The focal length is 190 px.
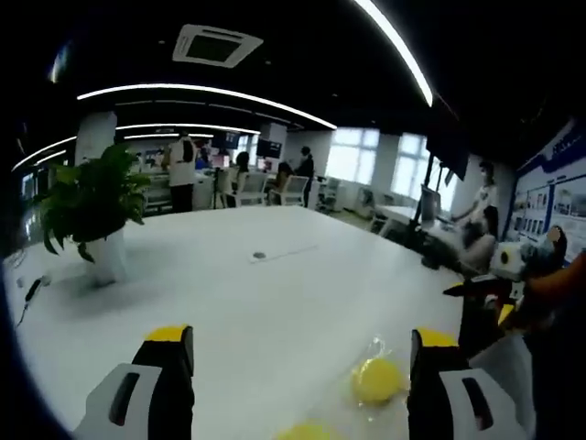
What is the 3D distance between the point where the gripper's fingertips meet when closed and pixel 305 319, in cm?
27.1

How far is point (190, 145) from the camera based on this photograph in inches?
81.71

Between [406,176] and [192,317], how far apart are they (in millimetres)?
4874

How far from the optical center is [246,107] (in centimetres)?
436.0

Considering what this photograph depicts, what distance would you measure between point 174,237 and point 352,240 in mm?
743

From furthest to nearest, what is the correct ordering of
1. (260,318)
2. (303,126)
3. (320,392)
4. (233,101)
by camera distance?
(303,126) → (233,101) → (260,318) → (320,392)

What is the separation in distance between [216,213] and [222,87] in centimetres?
356.3

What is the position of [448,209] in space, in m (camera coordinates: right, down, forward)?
(3.197, -0.643, 3.344)

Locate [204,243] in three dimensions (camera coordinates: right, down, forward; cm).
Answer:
(-33.1, 1.6, 59.6)

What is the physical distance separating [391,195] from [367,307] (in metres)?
4.551

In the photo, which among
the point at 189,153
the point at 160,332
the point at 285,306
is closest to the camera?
the point at 160,332

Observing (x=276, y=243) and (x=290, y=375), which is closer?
(x=290, y=375)

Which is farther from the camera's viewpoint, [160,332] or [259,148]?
[259,148]

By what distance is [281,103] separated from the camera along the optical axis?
3.630 meters

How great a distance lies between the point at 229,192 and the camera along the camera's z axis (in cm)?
267.0

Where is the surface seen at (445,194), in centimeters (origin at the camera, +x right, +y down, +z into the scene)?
(315.9, -97.2, 335.5)

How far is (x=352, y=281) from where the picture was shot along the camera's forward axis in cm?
53.4

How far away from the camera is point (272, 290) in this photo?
1.453 ft

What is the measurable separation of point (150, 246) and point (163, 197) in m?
2.593

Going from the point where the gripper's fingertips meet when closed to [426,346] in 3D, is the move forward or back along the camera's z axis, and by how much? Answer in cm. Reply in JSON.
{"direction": "back", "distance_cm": 5.2}

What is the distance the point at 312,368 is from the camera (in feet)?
0.849

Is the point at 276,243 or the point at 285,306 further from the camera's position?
the point at 276,243

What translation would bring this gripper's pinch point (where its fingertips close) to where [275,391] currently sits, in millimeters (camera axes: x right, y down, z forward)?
(-37, 166, 85)

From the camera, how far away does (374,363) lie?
9.26 inches

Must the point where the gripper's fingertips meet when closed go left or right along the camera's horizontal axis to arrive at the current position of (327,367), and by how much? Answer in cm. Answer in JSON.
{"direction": "right", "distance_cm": 4.3}

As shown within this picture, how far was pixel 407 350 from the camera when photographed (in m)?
0.300

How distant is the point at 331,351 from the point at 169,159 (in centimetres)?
282.6
